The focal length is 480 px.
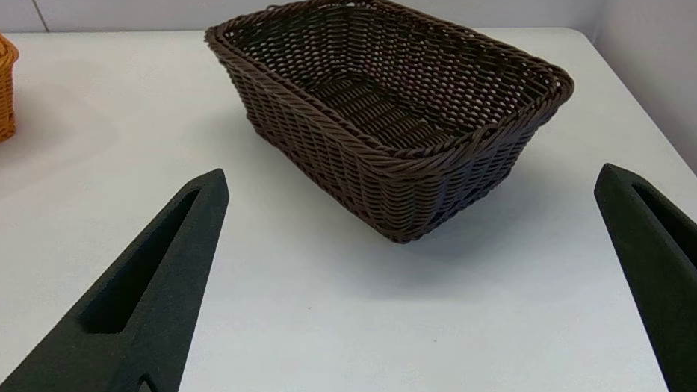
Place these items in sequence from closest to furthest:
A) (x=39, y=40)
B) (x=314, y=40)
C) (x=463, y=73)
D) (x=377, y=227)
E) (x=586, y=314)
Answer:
(x=586, y=314)
(x=377, y=227)
(x=463, y=73)
(x=314, y=40)
(x=39, y=40)

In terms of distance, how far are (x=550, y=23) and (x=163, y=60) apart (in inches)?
21.84

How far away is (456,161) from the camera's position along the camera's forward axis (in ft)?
1.02

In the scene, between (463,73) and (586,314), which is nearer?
(586,314)

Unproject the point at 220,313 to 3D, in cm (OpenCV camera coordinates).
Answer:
(-8.7, 8.1, 33.3)

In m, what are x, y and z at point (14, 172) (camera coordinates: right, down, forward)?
(-0.324, -0.022, 0.479)

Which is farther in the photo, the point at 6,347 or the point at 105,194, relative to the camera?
the point at 105,194

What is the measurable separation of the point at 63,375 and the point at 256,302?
27.6 cm

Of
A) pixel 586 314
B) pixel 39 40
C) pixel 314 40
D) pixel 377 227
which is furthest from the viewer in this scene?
pixel 39 40

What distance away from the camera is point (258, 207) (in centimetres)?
42.0

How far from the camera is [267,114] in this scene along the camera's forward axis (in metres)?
0.44

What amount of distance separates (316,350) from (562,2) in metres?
0.62

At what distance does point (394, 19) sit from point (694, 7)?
0.993ft

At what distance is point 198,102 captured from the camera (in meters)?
0.57

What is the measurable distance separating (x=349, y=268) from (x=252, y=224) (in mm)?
96

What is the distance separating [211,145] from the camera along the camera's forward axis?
1.638 feet

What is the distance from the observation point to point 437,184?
12.67 inches

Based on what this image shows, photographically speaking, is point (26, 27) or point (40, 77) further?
point (26, 27)

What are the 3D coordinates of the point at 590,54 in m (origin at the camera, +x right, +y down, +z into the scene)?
(0.320, -0.187, 0.625)

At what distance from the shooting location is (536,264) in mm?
351

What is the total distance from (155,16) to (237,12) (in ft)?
0.42

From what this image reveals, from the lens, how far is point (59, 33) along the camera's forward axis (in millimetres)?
766

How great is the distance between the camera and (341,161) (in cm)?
36.1
